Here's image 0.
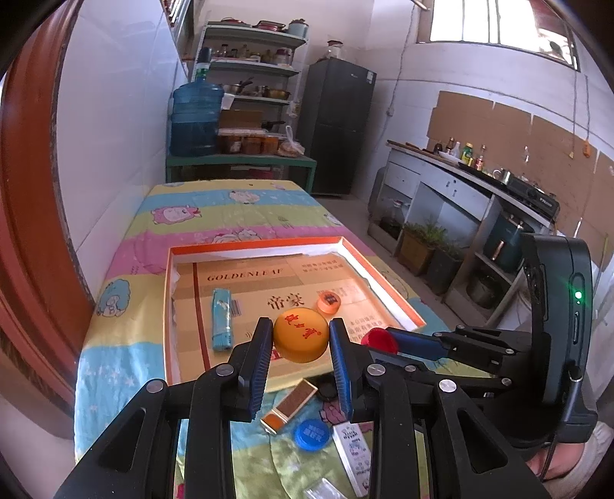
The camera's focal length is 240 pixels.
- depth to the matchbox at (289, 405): 17.9 cm
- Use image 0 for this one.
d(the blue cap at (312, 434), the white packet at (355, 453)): 4.3 cm
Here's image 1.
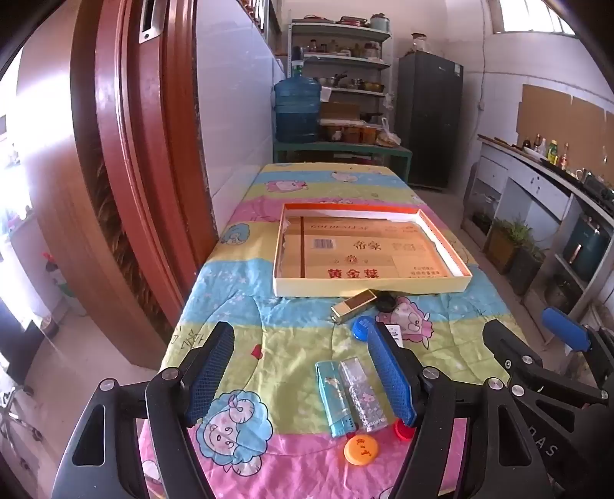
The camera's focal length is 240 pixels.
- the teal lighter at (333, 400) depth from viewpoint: 19.4 cm
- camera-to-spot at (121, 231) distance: 34.6 cm
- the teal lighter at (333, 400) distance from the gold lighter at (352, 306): 11.9 cm
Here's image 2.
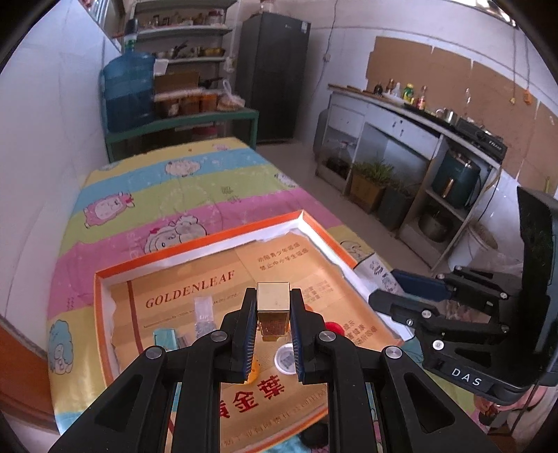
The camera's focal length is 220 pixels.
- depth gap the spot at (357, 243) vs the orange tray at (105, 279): 13.3 cm
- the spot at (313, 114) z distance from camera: 203.3 cm
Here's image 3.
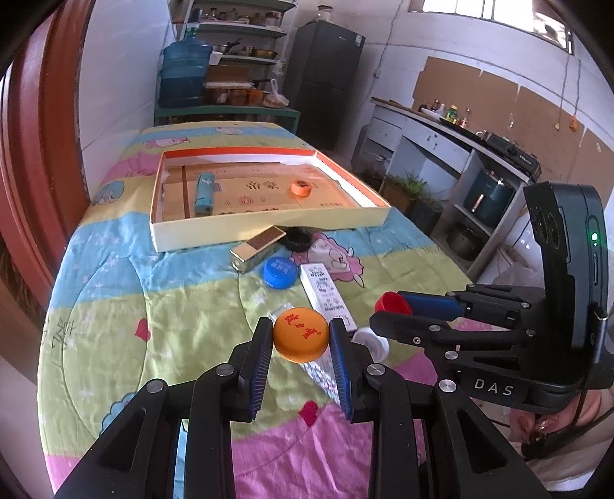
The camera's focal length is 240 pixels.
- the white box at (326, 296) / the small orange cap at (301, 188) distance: 18.7 cm
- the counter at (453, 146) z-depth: 96.7 cm
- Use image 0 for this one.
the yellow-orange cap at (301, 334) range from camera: 11.4 cm
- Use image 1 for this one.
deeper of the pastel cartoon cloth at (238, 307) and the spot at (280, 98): The spot at (280, 98)
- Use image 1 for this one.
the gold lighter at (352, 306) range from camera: 28.0 cm
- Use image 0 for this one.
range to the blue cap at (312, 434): 16.2 cm
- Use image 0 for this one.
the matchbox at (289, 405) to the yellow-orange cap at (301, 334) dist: 10.9 cm
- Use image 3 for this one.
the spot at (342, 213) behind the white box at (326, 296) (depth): 8.0 cm
